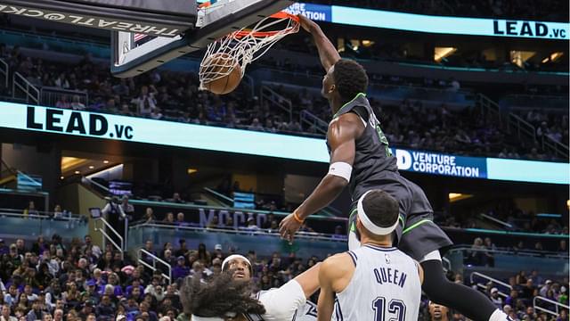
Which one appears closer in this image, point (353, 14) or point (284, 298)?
point (284, 298)

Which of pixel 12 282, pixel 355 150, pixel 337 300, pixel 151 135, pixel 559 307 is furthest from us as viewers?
pixel 151 135

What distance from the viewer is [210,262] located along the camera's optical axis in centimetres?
2111

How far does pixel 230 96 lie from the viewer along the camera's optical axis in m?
31.9

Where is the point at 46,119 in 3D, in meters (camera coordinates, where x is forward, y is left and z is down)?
(26.19, 6.18, -1.07)

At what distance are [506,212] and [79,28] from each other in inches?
619

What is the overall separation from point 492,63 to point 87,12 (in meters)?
32.0

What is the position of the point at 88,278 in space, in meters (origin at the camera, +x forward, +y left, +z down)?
(18.41, 3.58, 2.15)

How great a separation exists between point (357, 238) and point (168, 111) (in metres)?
23.5

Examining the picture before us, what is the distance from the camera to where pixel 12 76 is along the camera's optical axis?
27.5 m

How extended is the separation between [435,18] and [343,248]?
1373 cm

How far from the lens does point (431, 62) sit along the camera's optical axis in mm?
37406

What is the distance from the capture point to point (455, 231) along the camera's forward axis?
29.2 m

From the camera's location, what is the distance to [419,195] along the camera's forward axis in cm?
612

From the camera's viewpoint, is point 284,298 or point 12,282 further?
point 12,282

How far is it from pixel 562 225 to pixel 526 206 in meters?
2.95

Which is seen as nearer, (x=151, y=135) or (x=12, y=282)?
(x=12, y=282)

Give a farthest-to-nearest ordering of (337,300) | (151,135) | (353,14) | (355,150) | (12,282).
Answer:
(353,14) → (151,135) → (12,282) → (355,150) → (337,300)

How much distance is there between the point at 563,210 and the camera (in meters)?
36.8

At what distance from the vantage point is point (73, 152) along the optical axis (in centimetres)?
3133

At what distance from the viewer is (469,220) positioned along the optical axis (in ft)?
113

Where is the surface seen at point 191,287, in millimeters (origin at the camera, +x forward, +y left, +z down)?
(4770, 440, 600)

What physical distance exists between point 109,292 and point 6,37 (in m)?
14.9
